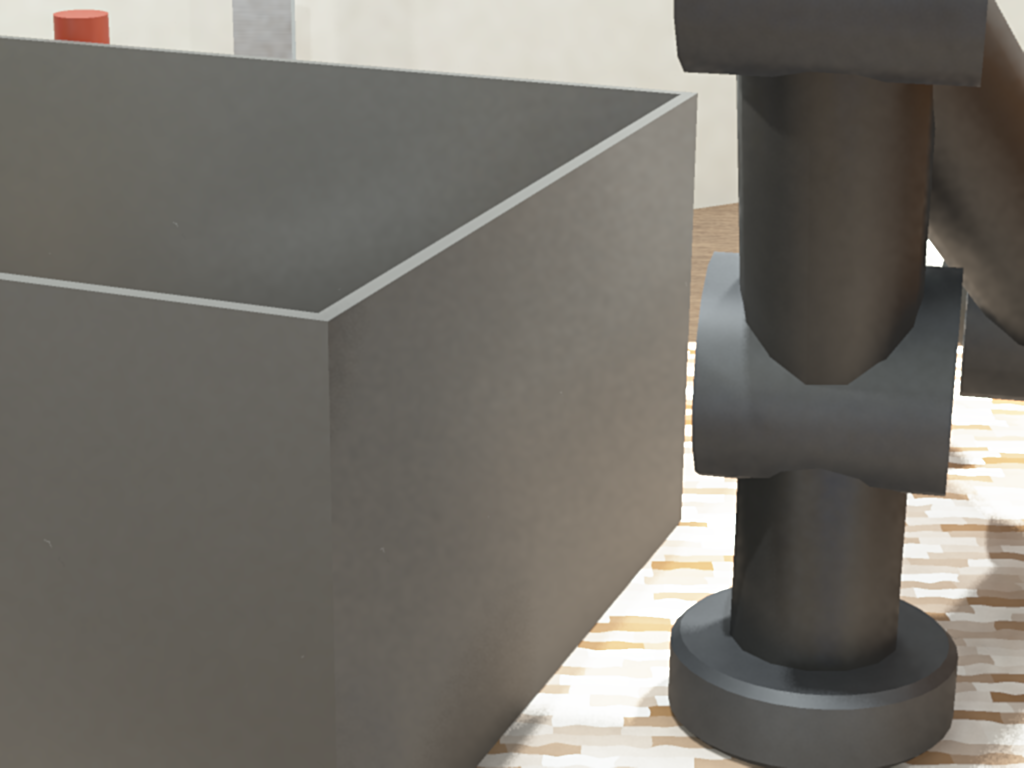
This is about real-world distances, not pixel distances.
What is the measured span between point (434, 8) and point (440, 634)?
410.8cm

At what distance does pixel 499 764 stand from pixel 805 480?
0.546ft

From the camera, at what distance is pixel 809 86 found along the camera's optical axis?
2.311 feet

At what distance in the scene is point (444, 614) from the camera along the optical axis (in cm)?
78.8

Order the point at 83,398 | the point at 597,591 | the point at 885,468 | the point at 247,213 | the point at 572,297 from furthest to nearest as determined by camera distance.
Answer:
the point at 247,213
the point at 597,591
the point at 572,297
the point at 885,468
the point at 83,398

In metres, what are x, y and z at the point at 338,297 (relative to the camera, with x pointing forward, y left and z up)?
(1.113, 0.091, 0.045)

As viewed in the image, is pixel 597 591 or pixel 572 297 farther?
pixel 597 591

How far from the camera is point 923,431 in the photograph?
0.80 m

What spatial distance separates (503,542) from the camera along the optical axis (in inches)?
33.00

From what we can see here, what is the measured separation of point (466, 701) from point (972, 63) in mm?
314

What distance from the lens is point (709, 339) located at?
813 millimetres

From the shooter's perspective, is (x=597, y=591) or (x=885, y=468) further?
(x=597, y=591)

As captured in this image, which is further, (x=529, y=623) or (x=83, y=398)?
(x=529, y=623)

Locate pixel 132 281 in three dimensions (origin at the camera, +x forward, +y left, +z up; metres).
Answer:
(1.157, 0.206, 0.056)

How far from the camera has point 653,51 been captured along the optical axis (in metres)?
5.13

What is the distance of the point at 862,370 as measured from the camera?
2.621ft

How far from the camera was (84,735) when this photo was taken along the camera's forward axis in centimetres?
74.8

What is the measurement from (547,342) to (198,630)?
0.21 meters

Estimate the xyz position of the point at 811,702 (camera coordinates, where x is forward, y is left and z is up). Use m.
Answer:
(0.831, -0.117, -0.124)

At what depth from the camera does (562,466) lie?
895 millimetres

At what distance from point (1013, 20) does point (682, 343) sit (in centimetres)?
430.1

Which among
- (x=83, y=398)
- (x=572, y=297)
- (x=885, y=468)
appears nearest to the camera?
(x=83, y=398)

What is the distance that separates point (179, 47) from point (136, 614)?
3.89 meters
